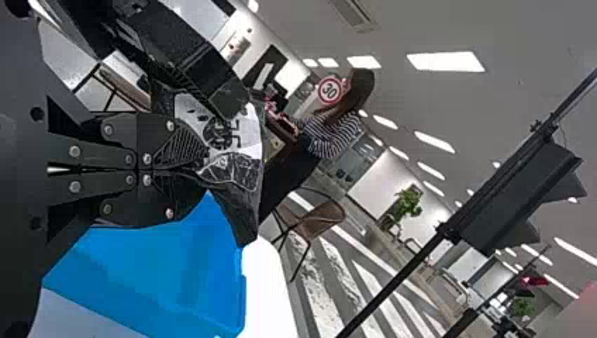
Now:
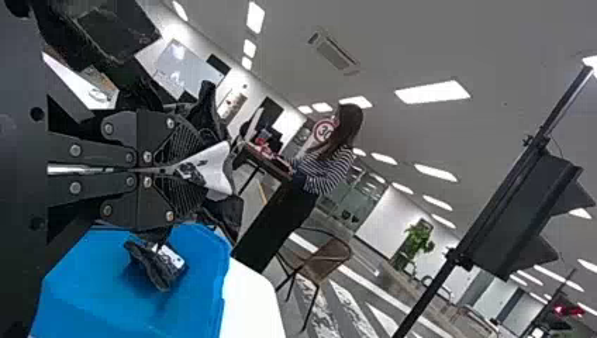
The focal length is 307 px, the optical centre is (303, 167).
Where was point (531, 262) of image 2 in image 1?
[515, 242]
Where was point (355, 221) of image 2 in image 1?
[348, 181]
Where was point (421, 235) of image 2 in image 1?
[410, 200]
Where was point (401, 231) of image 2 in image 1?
[392, 194]
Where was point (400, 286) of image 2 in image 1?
[384, 246]
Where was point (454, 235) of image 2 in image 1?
[442, 203]
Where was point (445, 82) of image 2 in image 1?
[461, 52]
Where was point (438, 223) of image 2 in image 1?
[428, 190]
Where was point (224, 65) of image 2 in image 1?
[229, 5]
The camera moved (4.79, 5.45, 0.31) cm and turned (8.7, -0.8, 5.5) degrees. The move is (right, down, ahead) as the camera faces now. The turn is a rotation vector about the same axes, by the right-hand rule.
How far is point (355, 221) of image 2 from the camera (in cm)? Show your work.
Match in image 1: (348, 181)
Lens distortion: small
Corrected for the turn = (348, 181) rotated by (-8.7, 0.8, -5.5) degrees = (357, 224)
Shift in y = 224 - 221 = 3 px, too small to triangulate
Depth by eye ~ 622.5 cm
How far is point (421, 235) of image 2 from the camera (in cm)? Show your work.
Match in image 1: (410, 200)
Lens distortion: small
Corrected for the turn = (410, 200) rotated by (-8.7, 0.8, -5.5) degrees = (423, 237)
Shift in x = 423 - 421 = 2 px, too small to triangulate
Depth by eye ~ 624.1 cm
